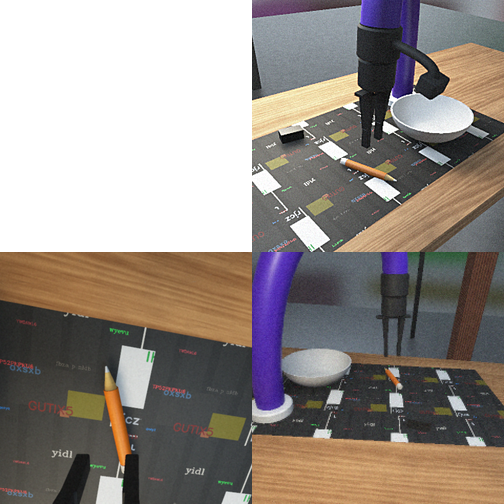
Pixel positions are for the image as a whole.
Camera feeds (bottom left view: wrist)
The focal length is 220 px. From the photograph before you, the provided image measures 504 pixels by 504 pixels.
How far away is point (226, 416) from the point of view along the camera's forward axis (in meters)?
0.231

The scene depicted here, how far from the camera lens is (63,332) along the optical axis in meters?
0.208

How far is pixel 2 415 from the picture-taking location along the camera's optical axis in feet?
0.766

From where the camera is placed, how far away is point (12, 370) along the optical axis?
21.9 cm

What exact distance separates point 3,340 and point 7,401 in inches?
2.40

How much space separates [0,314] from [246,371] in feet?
0.782

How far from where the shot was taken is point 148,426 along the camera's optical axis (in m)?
0.235

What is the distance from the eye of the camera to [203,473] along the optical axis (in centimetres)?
25.3

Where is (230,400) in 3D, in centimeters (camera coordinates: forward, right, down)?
(22.5, 10.9, 2.3)

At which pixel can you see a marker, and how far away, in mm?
(116, 418), 217 mm

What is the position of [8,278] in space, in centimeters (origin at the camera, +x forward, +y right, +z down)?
(19.5, -10.0, -8.5)

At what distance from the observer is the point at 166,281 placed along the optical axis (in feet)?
0.634

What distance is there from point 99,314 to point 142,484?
0.641ft

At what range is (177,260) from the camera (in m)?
0.188

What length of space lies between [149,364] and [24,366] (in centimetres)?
12.0
